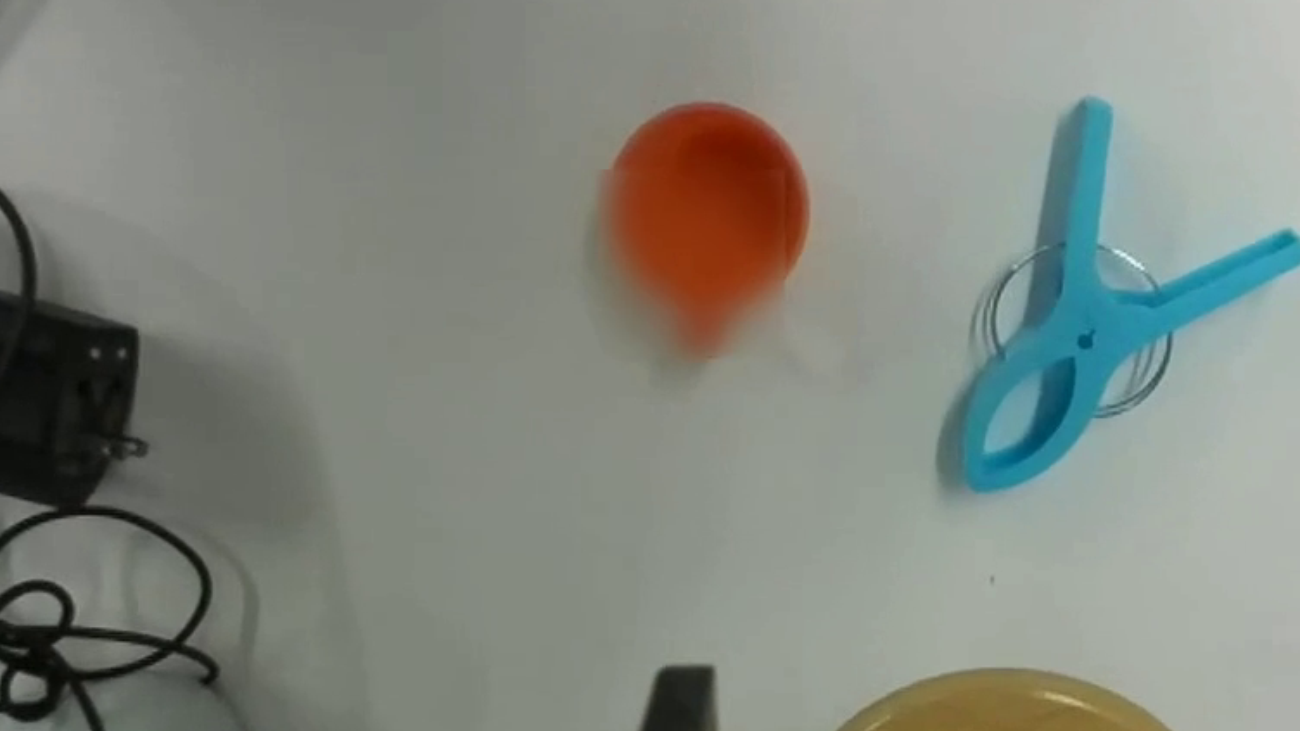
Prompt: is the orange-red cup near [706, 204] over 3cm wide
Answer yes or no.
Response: Yes

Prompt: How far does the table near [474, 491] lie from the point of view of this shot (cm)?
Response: That's 44.3cm.

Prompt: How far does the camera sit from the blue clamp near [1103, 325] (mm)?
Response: Around 381mm.

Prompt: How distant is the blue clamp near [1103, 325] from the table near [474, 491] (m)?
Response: Looks like 0.219m.

